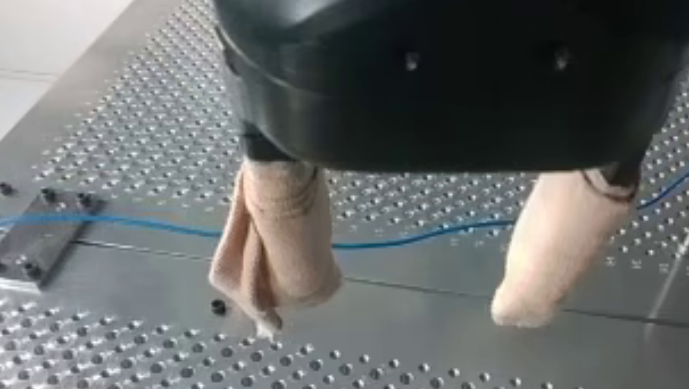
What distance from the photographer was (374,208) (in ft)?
1.861

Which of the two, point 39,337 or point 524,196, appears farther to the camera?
point 524,196

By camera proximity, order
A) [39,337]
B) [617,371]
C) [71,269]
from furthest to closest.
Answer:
[71,269]
[39,337]
[617,371]

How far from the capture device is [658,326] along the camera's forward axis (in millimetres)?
468

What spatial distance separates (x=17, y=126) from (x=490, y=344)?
472 mm

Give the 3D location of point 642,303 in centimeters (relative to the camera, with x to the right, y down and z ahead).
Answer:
(21.5, 7.8, 48.4)

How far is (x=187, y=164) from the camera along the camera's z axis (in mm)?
614

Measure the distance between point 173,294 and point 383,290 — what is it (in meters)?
0.150

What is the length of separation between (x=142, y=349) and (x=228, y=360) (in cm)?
5.9

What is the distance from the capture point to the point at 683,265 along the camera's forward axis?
512 mm

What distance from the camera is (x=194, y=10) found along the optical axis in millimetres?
839

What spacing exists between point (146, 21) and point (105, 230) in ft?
1.143

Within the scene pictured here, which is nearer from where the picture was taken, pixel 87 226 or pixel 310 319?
pixel 310 319

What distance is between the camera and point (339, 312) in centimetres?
48.3

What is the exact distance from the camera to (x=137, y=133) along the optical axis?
0.650m

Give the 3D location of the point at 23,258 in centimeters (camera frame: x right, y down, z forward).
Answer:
(-23.4, 4.7, 52.1)

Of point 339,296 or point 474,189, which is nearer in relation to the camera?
point 339,296

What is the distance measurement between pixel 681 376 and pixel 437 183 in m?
0.246

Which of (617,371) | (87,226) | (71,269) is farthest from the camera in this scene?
(87,226)

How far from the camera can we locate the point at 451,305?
48.5 cm

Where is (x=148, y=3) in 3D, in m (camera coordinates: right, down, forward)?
(-0.229, -0.224, 0.848)

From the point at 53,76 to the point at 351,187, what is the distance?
1636mm

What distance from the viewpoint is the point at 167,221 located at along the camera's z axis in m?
0.559
